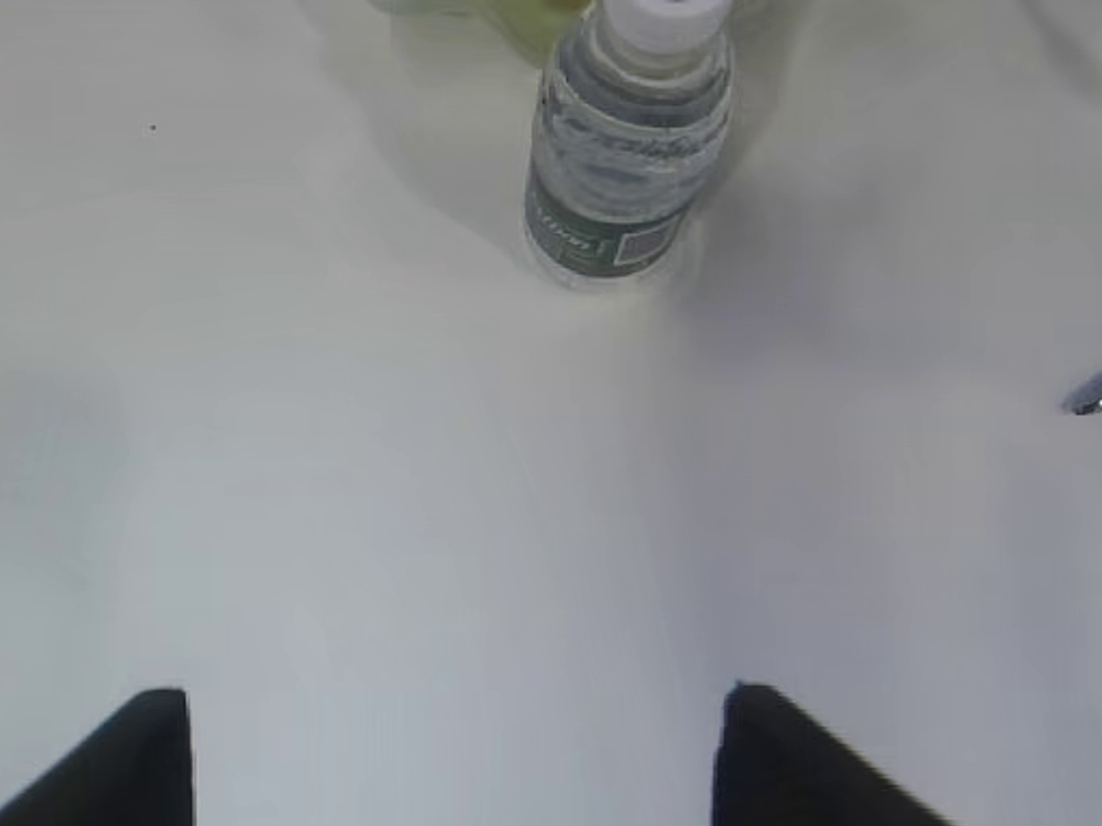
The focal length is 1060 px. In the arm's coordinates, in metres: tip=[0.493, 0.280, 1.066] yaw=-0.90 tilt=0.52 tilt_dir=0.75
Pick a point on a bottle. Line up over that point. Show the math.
Bottle: pixel (632, 120)
Spot straight below the gripper: (472, 682)
Offset right in the image ≈ 0.043 m
Offset up in the image ≈ 0.157 m
Image right, in the arm's axes = (cos(yaw), sin(yaw)) = (cos(-0.90), sin(-0.90)) = (0.622, -0.783)
Image up, in the arm's axes = (-sin(yaw), cos(yaw)) = (0.783, 0.622)
Move = offset right · image right + offset up · image up = 0.043 · (0.622, -0.783) + 0.157 · (0.783, 0.622) = (0.150, 0.064) m
New position = tip + move = (0.493, 0.280) + (0.150, 0.064) = (0.643, 0.344) m
Distance to move = √(0.150² + 0.064²) = 0.163 m
Lined up before moving (within 0.02 m)? 0.163 ≥ 0.02, so no
